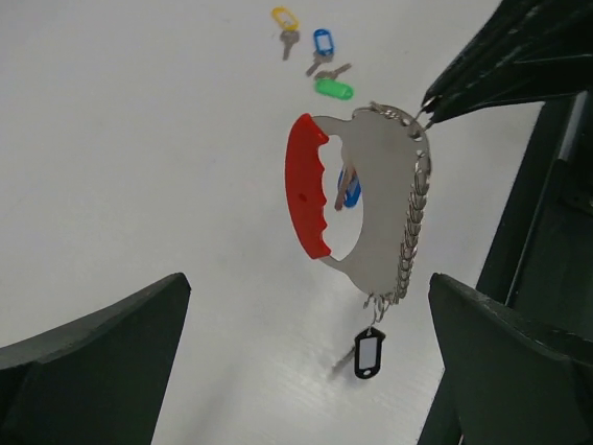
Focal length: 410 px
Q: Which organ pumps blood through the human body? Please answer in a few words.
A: The heart
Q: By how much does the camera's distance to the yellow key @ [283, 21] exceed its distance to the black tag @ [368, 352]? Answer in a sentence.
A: The additional distance from the camera to the yellow key @ [283, 21], beyond the black tag @ [368, 352], is 21.8 cm.
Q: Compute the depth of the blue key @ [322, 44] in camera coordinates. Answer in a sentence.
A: In camera coordinates, the blue key @ [322, 44] has a depth of 53.2 cm.
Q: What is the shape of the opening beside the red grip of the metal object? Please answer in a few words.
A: Roughly oval, with one wavy side
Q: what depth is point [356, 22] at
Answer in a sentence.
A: Point [356, 22] is at a depth of 55.5 cm.
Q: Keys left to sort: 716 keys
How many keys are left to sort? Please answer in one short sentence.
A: There are 716 keys left to sort.
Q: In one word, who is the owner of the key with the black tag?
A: Unknown
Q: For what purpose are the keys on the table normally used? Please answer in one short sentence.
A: Keys are normally used to open and close locks.
